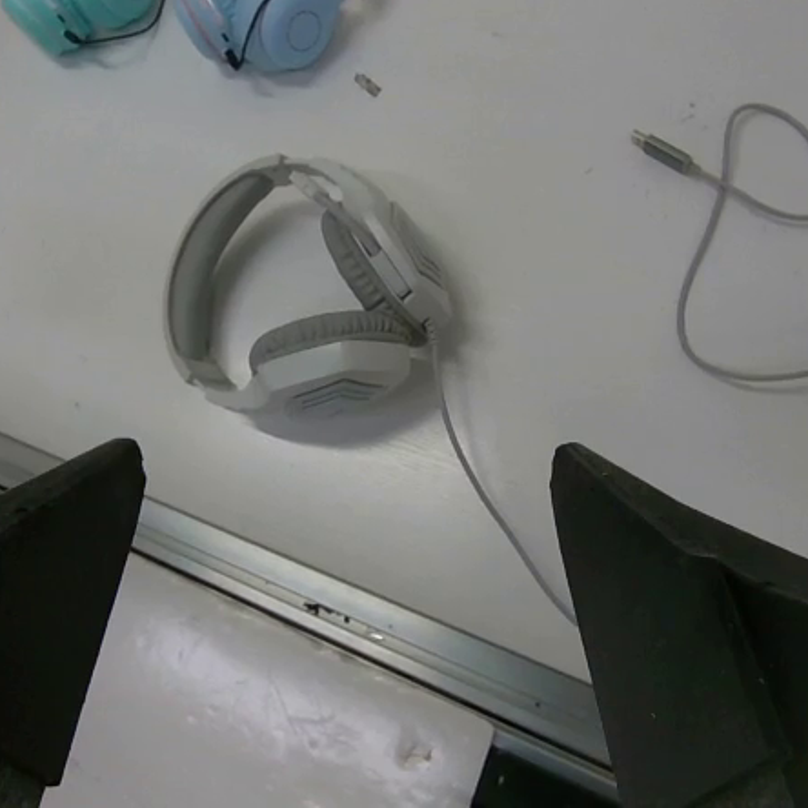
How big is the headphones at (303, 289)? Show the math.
Real size ~ 18.5 cm
Opposite edges: (216, 403), (380, 191)
Apparent size = sqrt((380 - 216)**2 + (403 - 191)**2) = 268 px
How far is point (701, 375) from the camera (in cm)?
47.1
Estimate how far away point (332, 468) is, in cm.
52.2
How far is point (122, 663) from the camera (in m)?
0.516
